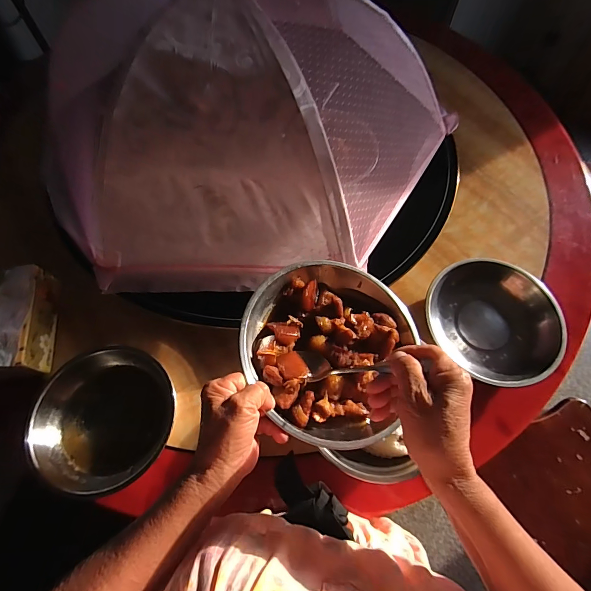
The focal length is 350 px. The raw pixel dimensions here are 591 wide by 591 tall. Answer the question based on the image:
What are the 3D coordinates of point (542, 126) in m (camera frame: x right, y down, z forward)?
(0.533, -0.364, 0.754)

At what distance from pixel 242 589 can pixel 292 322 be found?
0.239 metres

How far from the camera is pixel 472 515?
25.2 cm

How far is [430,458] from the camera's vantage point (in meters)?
0.266

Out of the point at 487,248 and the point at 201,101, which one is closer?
the point at 201,101

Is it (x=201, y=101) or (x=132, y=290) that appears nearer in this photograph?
(x=201, y=101)

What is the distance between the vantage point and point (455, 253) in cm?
63.6

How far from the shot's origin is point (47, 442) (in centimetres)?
48.0

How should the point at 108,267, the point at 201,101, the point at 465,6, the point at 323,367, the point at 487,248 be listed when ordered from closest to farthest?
the point at 323,367 → the point at 201,101 → the point at 108,267 → the point at 487,248 → the point at 465,6

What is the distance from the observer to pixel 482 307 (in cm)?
59.4

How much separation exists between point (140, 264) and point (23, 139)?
408mm

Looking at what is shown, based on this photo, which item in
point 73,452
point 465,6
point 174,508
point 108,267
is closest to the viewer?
point 174,508

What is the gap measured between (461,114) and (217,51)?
0.594 meters

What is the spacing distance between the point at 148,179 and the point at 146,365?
26.0 cm

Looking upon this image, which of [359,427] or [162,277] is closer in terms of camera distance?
[359,427]

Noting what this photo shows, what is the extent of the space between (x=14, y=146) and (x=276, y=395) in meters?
0.726

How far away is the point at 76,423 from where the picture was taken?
506mm

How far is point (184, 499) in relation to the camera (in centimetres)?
28.8

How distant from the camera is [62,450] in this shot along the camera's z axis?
1.592 ft

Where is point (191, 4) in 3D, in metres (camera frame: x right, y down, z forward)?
(-0.132, -0.366, 0.441)

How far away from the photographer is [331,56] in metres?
0.706

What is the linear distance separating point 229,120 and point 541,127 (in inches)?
27.63

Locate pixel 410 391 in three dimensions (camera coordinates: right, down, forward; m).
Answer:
(0.092, 0.077, 0.280)
